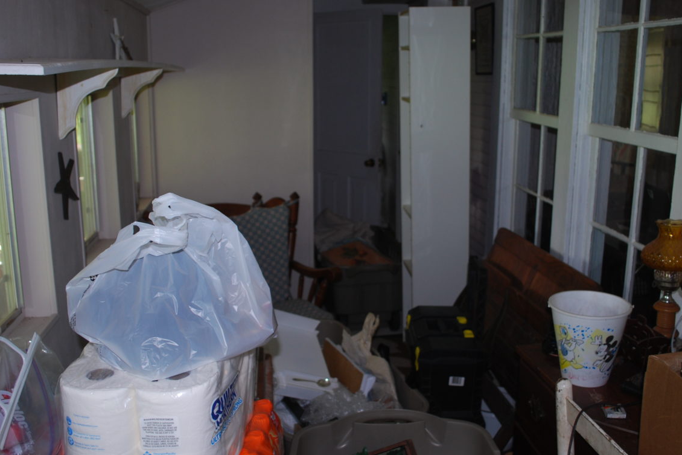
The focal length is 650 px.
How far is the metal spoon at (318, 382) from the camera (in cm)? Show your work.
Opposite edges: (293, 380), (331, 381)
Real span across the line of sight ≈ 12.9 cm
Apparent span = √((331 − 293)² + (381 − 380)²) = 38 px
Depth = focal length × real span / apparent span = 650 × 12.9 / 38 = 220.7 cm
